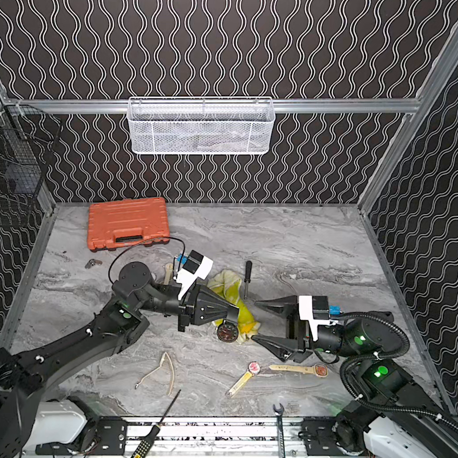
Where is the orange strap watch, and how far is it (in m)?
(319, 370), 0.846 m
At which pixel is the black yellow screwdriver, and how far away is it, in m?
(141, 452), 0.722 m
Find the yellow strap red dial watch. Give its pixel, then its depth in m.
(254, 368), 0.857 m
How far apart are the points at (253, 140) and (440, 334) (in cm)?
72.3
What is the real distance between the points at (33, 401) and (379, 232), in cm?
119.4
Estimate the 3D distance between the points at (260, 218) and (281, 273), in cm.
24.7
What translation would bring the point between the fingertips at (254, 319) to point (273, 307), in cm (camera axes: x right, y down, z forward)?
4.4, -1.6, 3.1
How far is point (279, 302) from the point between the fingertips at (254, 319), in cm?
5.8
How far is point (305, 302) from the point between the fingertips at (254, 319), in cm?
11.5
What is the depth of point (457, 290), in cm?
81.8
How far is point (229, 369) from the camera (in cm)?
86.2
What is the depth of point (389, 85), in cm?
92.8
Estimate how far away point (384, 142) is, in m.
1.067
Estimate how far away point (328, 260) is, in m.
1.083
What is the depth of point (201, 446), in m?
0.754
